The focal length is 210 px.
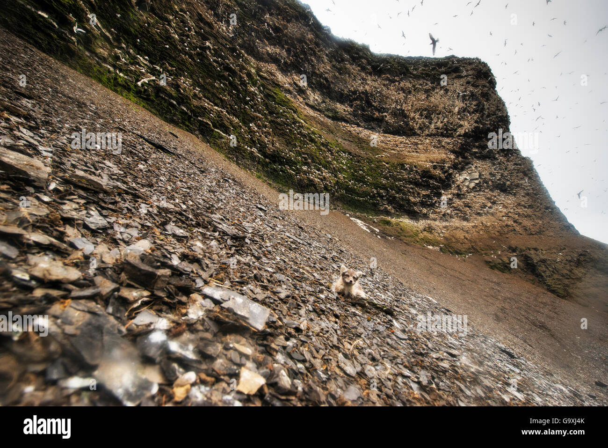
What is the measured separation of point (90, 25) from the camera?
14.6 meters

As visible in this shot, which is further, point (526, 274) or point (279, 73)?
point (279, 73)

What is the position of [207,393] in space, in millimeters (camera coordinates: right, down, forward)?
(-851, 1496, 1829)

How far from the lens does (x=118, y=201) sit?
3.92 m

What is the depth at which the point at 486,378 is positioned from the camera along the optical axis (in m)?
5.20

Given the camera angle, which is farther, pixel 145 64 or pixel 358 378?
pixel 145 64

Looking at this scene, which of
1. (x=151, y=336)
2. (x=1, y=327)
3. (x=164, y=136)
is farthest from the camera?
(x=164, y=136)

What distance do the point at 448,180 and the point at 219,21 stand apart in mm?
36770

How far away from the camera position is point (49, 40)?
1252 centimetres

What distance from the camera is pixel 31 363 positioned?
1.37 metres

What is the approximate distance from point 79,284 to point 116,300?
362 millimetres

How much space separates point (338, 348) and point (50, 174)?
18.8 feet

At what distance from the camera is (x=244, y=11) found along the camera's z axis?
93.7 ft

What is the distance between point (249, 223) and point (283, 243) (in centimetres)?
142

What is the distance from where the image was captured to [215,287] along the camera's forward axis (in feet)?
10.4

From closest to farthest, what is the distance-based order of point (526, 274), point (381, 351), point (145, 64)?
point (381, 351), point (145, 64), point (526, 274)

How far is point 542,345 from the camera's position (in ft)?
44.2

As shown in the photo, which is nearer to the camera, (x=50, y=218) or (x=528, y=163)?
(x=50, y=218)

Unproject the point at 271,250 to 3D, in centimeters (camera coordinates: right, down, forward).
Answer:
(-97, 80, 626)

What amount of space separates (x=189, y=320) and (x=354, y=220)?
80.9 ft

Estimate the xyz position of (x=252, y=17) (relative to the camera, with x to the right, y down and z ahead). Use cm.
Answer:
(-734, -2955, 2973)

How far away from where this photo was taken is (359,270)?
10.2 m

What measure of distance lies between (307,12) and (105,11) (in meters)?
32.8
